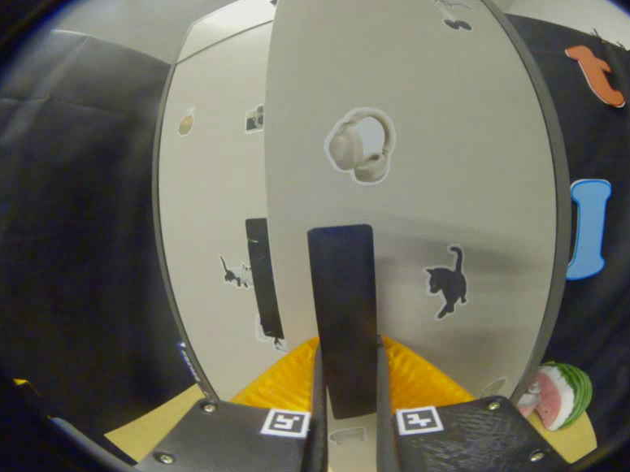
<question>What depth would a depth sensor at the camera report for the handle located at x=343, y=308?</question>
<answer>I'd estimate 11.7 cm.</answer>
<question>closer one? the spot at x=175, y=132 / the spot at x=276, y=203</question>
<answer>The closer one is the spot at x=276, y=203.</answer>
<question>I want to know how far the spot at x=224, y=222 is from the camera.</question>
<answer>Approximately 29.4 cm.</answer>
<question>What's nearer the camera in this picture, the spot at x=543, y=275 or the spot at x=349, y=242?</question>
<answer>The nearer one is the spot at x=349, y=242.</answer>
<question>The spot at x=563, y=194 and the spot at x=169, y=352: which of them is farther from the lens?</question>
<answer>The spot at x=169, y=352 is further.</answer>
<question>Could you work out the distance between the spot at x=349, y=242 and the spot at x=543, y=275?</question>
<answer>Close to 15.9 cm.</answer>
